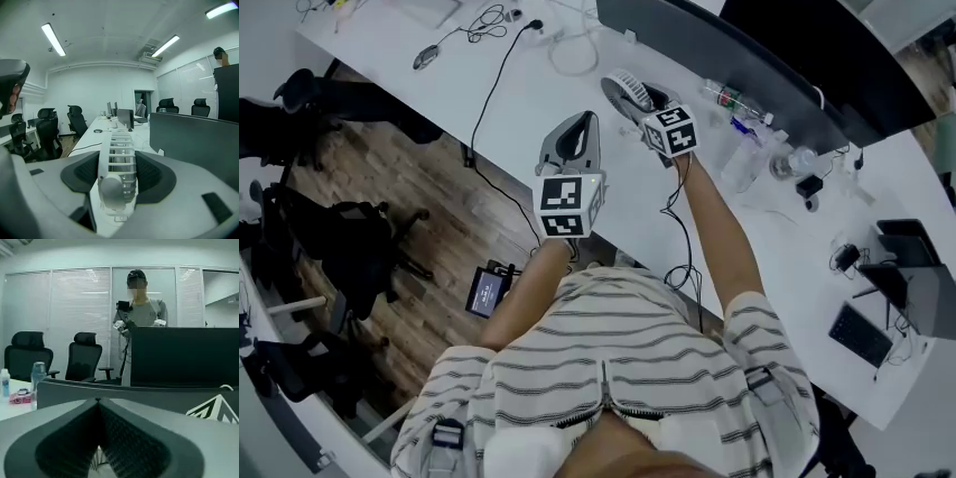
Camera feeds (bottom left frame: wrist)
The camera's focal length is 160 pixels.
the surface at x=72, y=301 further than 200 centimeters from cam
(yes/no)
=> Yes.
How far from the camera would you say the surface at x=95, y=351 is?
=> 208.5 centimeters.
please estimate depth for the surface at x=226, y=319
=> 273.7 centimeters.
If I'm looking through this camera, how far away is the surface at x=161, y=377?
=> 68.2 centimeters.
